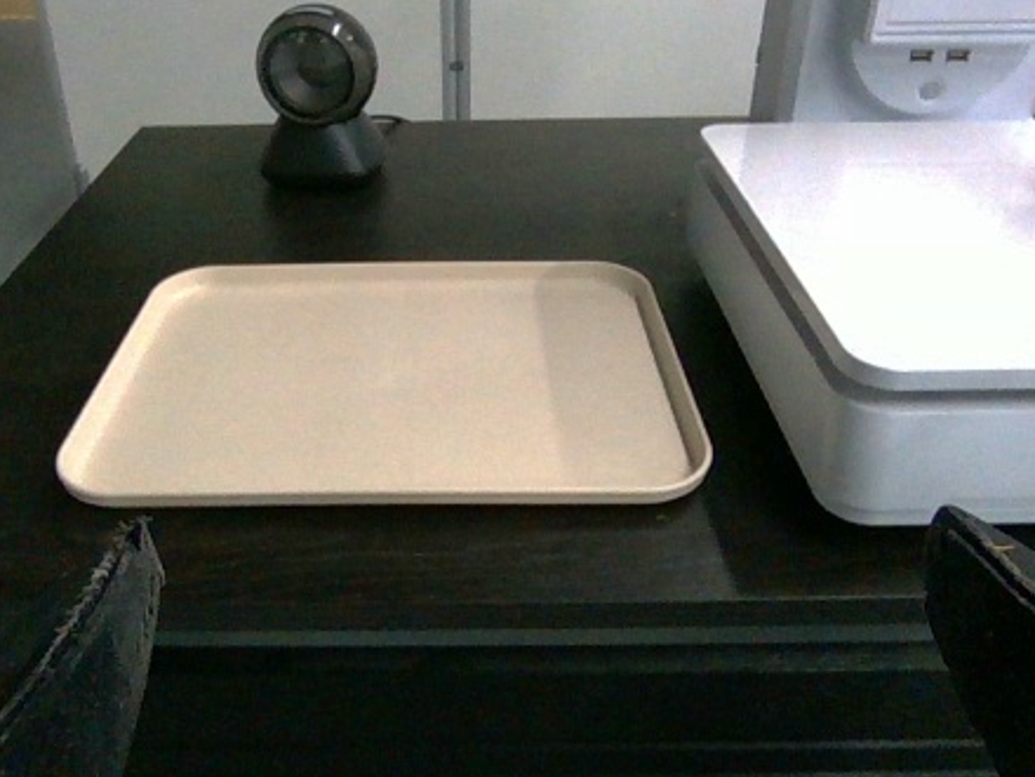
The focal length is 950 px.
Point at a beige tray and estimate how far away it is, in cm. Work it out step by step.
Pixel: (271, 384)
Edges: (96, 387), (684, 381)
Size in pixels = √((684 - 96)² + (387 - 381)²) = 588 px
Actual size ≈ 30.3 cm
Depth = focal length × actual size / size in pixels = 950 × 30.3 / 588 = 49.0 cm
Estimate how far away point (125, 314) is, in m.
0.581
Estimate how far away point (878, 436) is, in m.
0.363
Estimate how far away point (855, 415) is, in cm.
36.4
